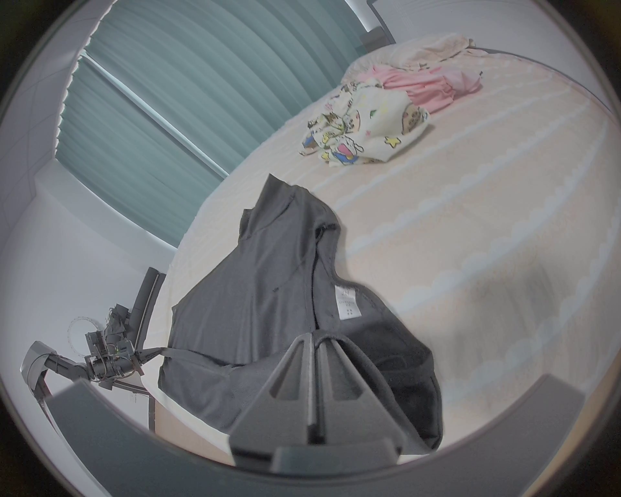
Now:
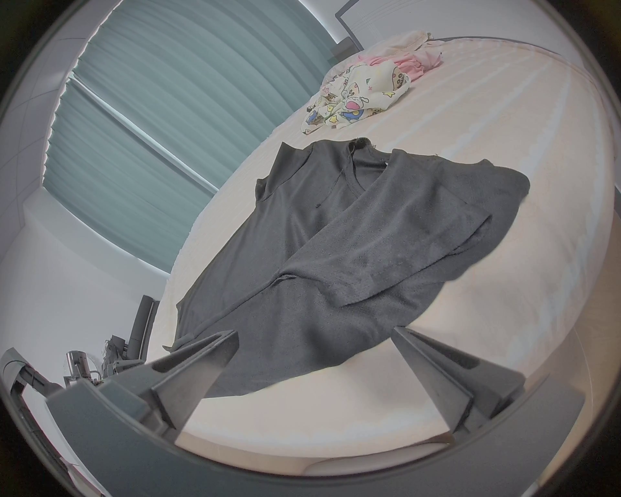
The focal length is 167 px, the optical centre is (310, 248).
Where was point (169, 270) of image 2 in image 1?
[175, 245]
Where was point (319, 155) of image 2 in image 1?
[296, 210]
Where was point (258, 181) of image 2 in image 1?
[245, 211]
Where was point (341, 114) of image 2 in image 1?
[333, 153]
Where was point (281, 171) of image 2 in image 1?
[265, 209]
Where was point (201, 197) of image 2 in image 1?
[209, 179]
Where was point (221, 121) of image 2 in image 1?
[234, 105]
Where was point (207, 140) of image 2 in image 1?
[218, 123]
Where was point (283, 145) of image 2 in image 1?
[271, 175]
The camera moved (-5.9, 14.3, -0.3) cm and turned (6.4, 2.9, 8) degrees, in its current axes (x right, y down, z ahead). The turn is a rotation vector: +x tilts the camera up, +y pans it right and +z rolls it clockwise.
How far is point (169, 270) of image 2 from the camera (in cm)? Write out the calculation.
Same point in image 1: (175, 245)
Lens distortion: too large to triangulate
Depth by eye ≈ 198.4 cm
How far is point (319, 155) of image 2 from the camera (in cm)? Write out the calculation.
Same point in image 1: (296, 210)
Lens distortion: too large to triangulate
Depth by eye ≈ 28.1 cm
